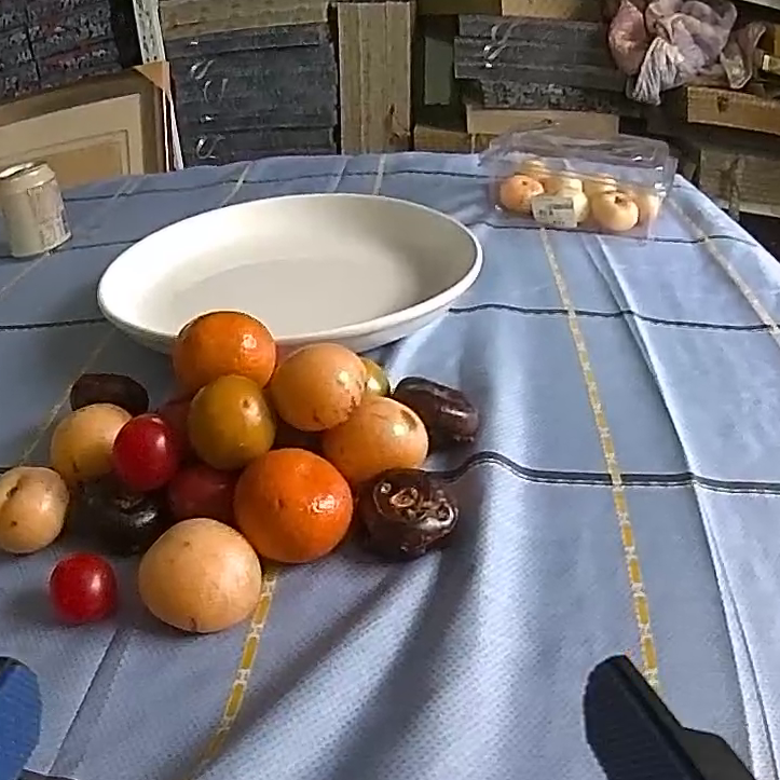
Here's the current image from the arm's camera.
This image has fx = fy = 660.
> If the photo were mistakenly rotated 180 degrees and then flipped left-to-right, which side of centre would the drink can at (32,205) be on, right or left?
left
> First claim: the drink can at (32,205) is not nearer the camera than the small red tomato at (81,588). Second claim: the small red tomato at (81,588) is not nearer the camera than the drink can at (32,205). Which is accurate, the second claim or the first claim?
the first claim
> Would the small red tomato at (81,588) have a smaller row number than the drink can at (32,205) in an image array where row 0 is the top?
no
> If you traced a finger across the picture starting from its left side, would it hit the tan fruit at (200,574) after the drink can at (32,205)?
yes
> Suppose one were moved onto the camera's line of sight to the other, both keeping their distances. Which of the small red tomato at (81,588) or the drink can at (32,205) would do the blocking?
the small red tomato
